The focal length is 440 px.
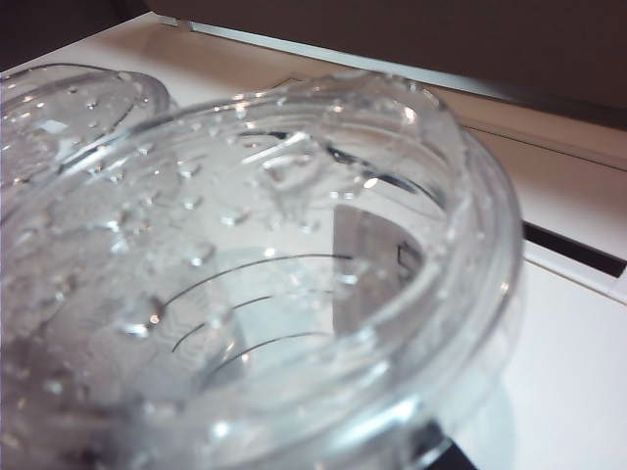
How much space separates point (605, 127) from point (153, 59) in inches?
22.31

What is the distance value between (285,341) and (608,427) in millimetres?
135

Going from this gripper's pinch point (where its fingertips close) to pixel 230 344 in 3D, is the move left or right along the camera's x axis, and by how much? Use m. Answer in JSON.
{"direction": "left", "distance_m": 0.023}

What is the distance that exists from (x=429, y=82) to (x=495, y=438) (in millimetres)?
331

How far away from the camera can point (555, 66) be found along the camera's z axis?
32.0cm

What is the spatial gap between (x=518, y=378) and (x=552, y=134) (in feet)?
0.670

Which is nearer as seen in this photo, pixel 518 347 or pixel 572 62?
pixel 518 347

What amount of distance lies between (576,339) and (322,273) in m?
0.127

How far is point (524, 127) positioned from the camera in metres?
0.340

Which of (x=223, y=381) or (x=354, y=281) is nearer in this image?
(x=223, y=381)

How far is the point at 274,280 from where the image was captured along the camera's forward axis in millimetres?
178

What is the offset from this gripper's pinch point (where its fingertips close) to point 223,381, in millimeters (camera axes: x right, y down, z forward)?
(-23, 12, 53)

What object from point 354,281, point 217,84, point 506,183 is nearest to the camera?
point 354,281

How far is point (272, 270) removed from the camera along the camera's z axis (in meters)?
0.180

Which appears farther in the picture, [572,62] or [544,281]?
[572,62]

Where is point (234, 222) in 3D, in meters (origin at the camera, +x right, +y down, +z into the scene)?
(-0.035, -0.005, 0.187)

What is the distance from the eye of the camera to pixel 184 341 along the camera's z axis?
0.518 ft

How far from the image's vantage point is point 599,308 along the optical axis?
0.714 ft

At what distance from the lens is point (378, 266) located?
0.584 ft

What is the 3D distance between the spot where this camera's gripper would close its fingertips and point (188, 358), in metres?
0.068

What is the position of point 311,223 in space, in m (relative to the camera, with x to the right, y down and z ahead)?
(-0.003, -0.004, 0.190)

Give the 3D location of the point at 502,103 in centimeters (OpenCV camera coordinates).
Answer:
(15.2, -10.9, 37.3)

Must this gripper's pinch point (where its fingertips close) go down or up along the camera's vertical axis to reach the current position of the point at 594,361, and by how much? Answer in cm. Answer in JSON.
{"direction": "down", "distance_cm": 2.0}

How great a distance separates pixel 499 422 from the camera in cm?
18.8

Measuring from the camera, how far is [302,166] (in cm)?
20.0

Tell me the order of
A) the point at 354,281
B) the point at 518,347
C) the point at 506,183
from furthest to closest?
the point at 506,183 > the point at 518,347 > the point at 354,281

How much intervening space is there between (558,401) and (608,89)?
225 mm
